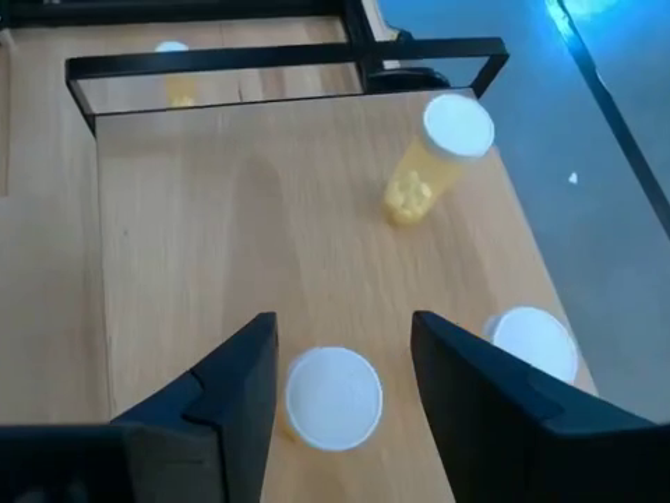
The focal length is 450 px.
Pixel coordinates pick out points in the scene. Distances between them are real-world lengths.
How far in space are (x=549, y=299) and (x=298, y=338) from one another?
0.397ft

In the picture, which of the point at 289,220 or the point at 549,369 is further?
the point at 289,220

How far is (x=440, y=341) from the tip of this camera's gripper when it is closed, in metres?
0.027

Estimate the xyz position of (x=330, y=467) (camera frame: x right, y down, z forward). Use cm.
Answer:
(-0.2, 8.2, 17.1)

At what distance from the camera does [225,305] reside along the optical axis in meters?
0.185

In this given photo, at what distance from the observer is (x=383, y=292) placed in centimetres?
20.3

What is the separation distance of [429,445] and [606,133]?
1887 millimetres

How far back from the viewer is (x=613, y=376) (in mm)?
1327

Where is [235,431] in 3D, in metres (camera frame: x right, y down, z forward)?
(-0.015, 0.026, 0.065)

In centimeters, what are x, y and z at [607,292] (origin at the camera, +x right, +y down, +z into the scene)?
(84.2, 12.7, 144.0)

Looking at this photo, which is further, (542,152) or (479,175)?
(542,152)

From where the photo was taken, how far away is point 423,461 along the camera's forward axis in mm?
179

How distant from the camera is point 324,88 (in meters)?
0.428

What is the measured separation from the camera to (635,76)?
1878mm

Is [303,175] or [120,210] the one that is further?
[303,175]

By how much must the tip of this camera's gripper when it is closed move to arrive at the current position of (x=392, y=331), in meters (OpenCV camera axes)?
(0.021, 0.016, 0.087)

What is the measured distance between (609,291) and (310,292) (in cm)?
151.4

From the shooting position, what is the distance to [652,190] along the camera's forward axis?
164.8 centimetres

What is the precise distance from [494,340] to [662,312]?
1.639 meters

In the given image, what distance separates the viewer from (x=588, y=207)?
5.122 feet

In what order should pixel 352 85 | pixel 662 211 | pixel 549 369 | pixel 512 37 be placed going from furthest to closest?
pixel 512 37 > pixel 662 211 > pixel 352 85 > pixel 549 369

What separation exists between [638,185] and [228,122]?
182.1cm

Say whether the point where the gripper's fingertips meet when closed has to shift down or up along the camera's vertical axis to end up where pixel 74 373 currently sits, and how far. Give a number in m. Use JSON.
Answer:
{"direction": "down", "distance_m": 0.064}

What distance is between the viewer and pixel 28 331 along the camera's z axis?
0.297m

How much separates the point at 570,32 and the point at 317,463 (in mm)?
2223

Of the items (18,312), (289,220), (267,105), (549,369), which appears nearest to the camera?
(549,369)

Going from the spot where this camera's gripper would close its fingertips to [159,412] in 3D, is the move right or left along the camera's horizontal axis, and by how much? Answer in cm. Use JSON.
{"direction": "left", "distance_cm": 2.8}
